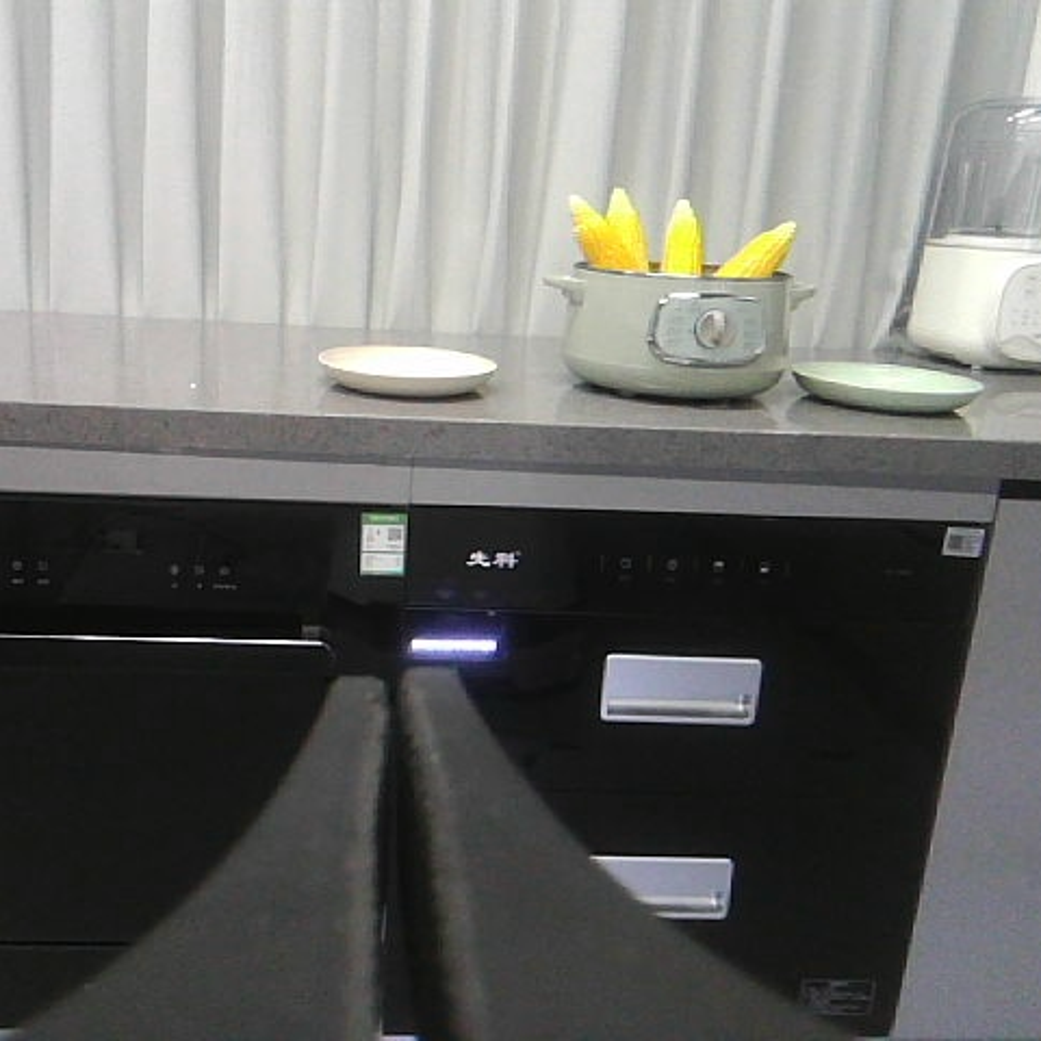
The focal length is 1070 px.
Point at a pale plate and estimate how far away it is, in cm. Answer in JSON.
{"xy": [397, 378], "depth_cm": 107.8}
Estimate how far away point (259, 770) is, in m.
1.101
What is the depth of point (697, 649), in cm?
110.3
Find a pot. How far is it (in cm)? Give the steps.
Pixel: (647, 330)
Edges: (568, 327), (785, 339)
Size in the image = √((785 - 568)² + (339 - 327)²) = 217 px
Actual size ≈ 22.6 cm
Distance = focal length × actual size / size in the image = 1070 × 22.6 / 217 = 111.4 cm
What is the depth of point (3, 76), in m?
1.518
